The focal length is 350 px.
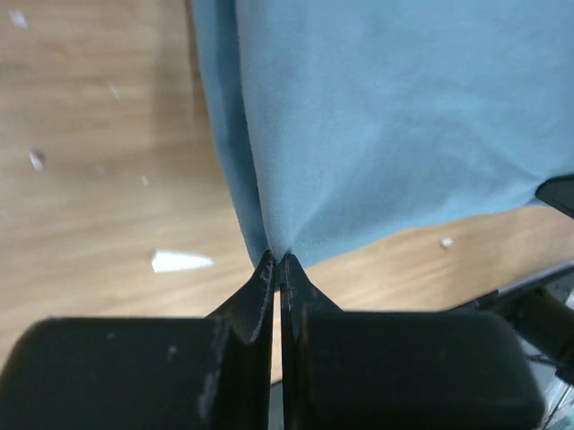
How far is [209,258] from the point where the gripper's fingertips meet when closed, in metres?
0.075

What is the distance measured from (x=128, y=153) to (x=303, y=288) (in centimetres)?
11.3

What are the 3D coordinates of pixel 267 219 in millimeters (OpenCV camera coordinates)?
(-9, 1, 160)

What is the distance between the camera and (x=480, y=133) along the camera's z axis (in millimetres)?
228

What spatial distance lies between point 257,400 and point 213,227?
145mm

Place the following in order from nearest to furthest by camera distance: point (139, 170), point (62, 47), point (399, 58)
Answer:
1. point (62, 47)
2. point (139, 170)
3. point (399, 58)

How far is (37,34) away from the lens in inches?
5.17

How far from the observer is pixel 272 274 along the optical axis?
0.118 m

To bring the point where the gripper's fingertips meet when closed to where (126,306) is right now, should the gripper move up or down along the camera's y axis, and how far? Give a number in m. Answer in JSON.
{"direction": "down", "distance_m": 0.033}

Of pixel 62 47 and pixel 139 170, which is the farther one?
pixel 139 170

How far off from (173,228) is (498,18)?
0.225 meters

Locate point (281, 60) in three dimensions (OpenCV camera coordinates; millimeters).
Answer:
(-3, -68, 153)

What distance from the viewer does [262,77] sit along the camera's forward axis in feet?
0.491

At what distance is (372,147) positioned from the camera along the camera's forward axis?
0.204 m

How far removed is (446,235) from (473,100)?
0.413 feet

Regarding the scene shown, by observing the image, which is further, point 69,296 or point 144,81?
point 69,296

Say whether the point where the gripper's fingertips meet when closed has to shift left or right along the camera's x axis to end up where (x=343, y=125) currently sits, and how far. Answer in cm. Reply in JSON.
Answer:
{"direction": "right", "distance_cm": 3.3}

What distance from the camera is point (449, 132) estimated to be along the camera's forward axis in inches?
8.67

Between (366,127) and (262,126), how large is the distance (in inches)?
2.78

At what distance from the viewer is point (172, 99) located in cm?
16.2

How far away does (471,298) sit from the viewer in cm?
38.3

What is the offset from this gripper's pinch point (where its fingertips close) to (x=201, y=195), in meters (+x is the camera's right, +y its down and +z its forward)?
(-0.043, -0.030, 0.040)

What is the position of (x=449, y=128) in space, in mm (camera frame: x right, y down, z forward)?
(102, -56, 220)

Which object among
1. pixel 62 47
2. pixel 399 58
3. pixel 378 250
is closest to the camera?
pixel 62 47

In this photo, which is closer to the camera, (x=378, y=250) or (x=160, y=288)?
(x=160, y=288)

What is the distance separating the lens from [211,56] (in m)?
0.152
